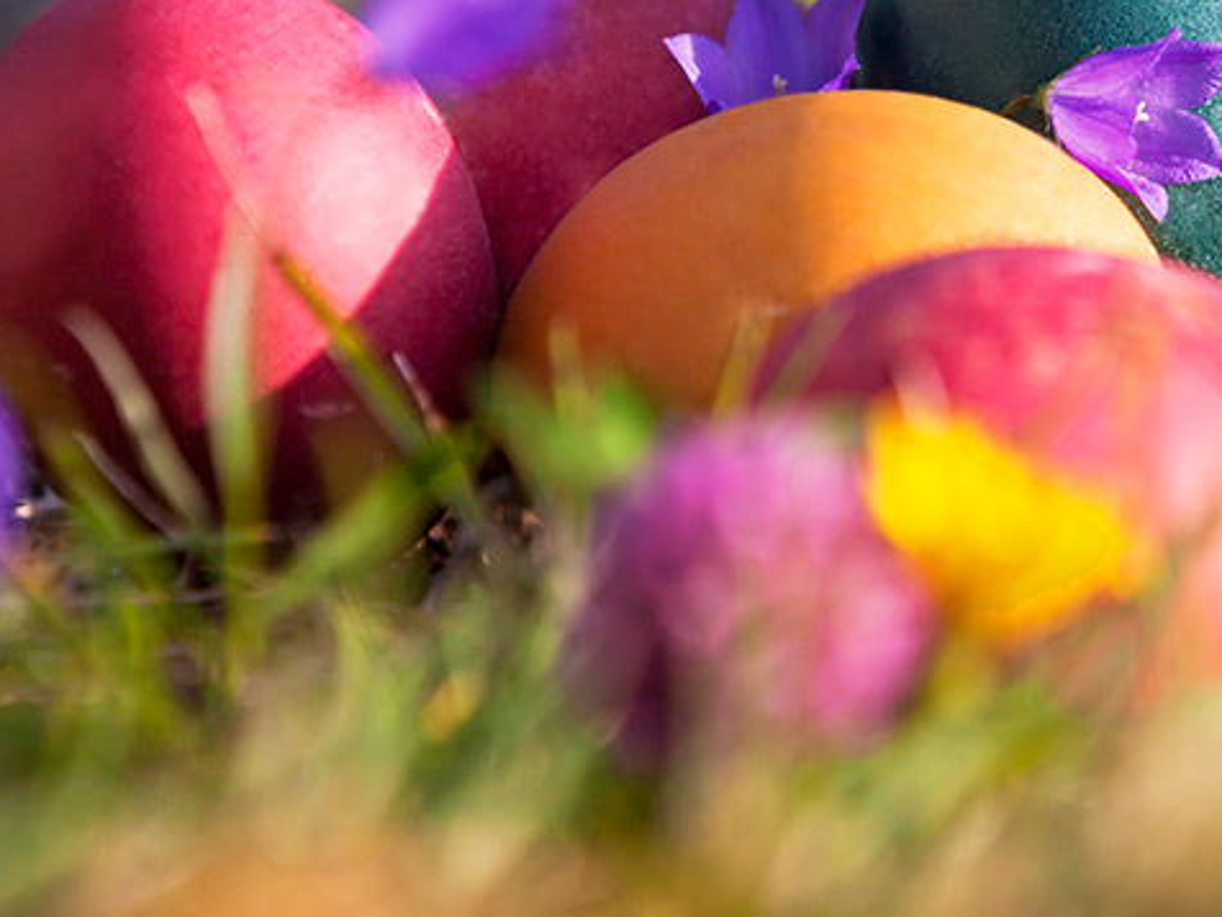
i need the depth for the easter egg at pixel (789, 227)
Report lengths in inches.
Maybe 8.7 in.
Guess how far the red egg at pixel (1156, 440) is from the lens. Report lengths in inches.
It's roughly 7.5 in from the lens.
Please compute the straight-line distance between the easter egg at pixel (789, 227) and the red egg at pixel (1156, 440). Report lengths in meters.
They're about 0.042 m apart.
